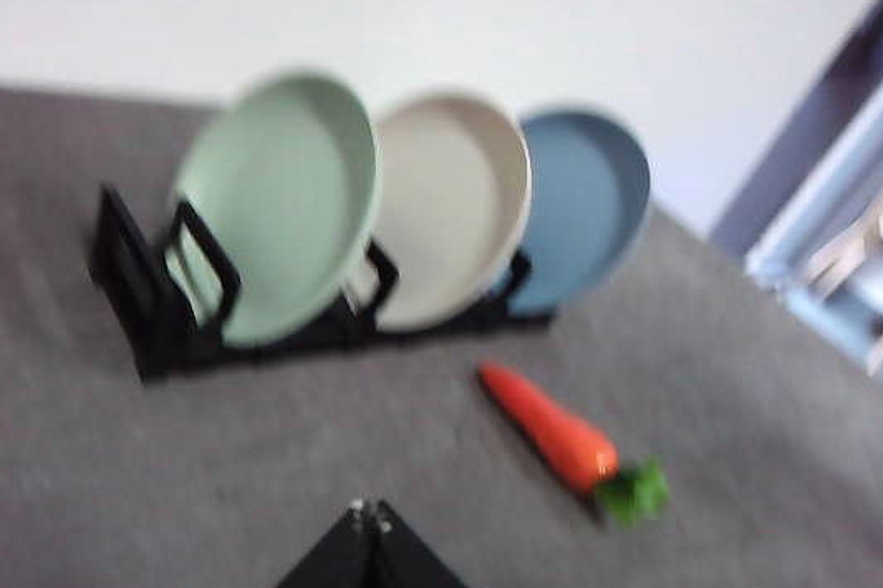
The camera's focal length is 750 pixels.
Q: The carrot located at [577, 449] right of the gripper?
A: yes
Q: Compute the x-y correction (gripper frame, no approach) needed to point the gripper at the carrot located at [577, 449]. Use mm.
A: Shift 150 mm right and 171 mm down.
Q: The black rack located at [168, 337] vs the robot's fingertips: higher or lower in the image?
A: The black rack located at [168, 337] is higher in the image.
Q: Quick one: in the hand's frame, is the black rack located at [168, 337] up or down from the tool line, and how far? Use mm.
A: The gripper should go 75 mm down.
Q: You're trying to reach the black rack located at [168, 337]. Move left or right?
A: Left, that's it.
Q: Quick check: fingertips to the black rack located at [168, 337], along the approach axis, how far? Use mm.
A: I'd say 348 mm.
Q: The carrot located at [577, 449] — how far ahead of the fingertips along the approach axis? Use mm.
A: It's 379 mm.
